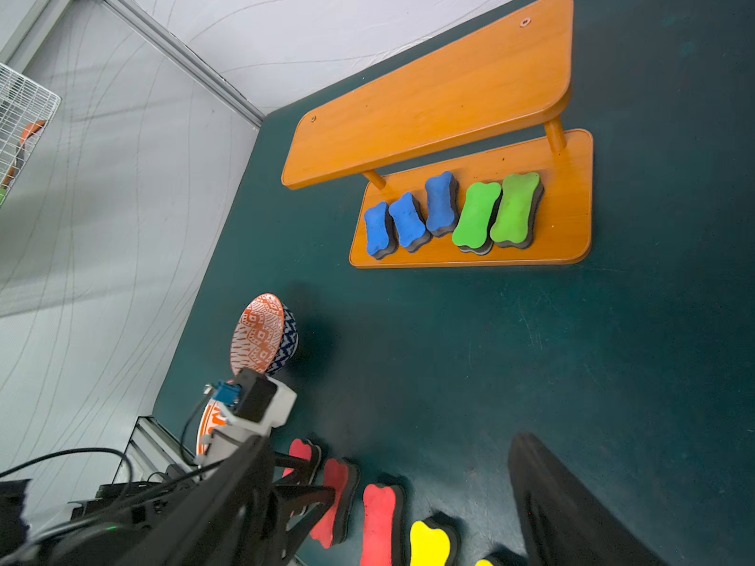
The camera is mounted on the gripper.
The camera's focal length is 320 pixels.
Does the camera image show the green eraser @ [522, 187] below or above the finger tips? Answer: The green eraser @ [522, 187] appears above the finger tips in the camera image.
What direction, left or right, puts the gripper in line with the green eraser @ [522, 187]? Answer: For the green eraser @ [522, 187], it's right.
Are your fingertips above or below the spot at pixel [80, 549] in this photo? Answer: In the photo, the fingertips are above the spot at pixel [80, 549].
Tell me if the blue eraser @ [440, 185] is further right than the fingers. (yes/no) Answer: Yes.
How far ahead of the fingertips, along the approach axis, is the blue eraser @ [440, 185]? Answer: Something like 0.321 m.
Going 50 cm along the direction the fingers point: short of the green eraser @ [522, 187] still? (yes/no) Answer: No.
